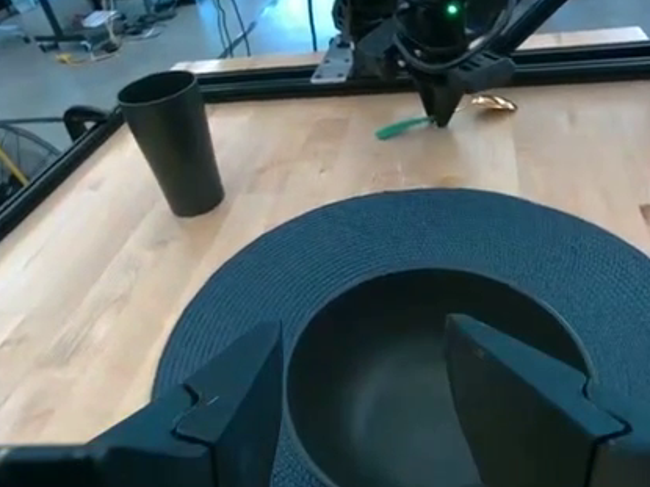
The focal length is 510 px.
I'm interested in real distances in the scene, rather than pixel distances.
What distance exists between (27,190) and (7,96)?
151.56 inches

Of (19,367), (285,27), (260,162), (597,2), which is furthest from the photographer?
(285,27)

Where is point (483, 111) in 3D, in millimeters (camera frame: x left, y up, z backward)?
(-187, 156, -607)

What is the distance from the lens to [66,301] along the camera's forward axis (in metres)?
0.451

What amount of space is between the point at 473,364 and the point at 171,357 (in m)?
0.328

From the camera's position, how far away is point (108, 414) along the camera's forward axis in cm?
35.2

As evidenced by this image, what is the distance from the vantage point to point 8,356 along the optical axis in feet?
1.343

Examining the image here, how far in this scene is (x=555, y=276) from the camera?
0.385 m

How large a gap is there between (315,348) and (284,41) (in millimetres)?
3493

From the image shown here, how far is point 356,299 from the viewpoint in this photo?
30.3cm

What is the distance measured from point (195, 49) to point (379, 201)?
148.02 inches

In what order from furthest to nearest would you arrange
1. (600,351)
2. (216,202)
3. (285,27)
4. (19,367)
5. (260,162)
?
1. (285,27)
2. (260,162)
3. (216,202)
4. (19,367)
5. (600,351)

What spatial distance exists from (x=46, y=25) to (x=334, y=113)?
5.169 m

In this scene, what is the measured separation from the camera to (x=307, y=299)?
1.330 feet

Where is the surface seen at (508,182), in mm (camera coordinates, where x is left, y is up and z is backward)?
(-176, 59, -492)

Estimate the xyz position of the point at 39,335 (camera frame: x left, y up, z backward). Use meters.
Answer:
(0.242, -0.078, -0.422)

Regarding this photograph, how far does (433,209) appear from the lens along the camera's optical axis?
1.543 ft

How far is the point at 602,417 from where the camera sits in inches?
2.50

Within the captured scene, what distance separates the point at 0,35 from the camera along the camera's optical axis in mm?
5000

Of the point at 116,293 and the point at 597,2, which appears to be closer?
the point at 116,293

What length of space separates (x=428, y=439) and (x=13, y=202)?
53.4cm

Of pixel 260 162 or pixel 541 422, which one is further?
pixel 260 162
